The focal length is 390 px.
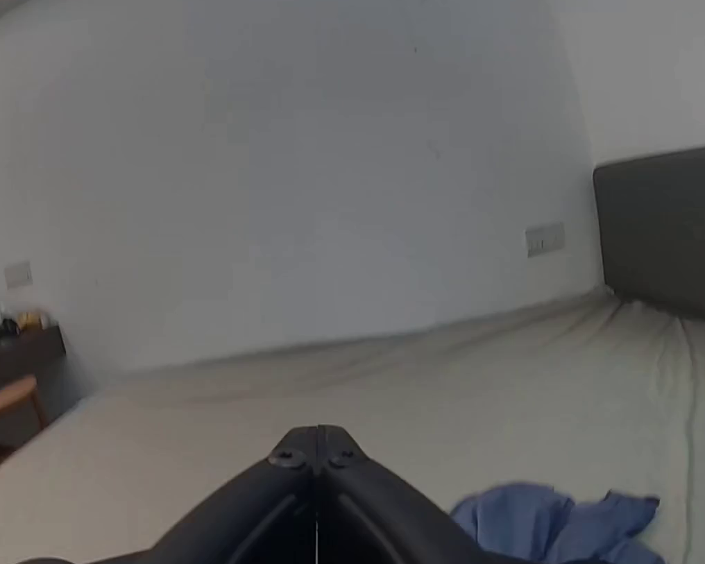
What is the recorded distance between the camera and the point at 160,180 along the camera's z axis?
4.214 feet

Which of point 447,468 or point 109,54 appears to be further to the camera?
point 109,54

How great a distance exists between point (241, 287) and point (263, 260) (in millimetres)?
127

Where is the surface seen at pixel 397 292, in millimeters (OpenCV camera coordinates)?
(161, 37, 1391)

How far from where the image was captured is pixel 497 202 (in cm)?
136.3

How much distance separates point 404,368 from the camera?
1.105 metres

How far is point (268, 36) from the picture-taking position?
122.8cm

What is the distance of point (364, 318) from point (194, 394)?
0.633m

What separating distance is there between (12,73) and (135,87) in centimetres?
74.2

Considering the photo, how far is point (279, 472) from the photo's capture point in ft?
0.278

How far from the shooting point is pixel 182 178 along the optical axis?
4.227 ft

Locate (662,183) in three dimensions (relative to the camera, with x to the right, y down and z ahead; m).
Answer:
(0.978, -0.286, 0.971)

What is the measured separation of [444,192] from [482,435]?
88.1 cm

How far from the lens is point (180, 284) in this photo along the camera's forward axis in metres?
1.347

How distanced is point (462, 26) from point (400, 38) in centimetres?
25.8

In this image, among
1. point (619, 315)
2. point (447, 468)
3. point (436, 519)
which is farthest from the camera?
point (619, 315)

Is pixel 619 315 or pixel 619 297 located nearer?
pixel 619 315

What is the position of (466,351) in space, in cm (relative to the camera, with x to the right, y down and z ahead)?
(34.0, 20.7, 113.8)

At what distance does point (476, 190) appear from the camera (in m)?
1.352

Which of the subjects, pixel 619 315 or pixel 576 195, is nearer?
pixel 619 315

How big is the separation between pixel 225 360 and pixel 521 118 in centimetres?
141.4

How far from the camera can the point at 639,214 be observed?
1.115 m

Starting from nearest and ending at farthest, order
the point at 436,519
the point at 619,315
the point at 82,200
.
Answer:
the point at 436,519
the point at 619,315
the point at 82,200
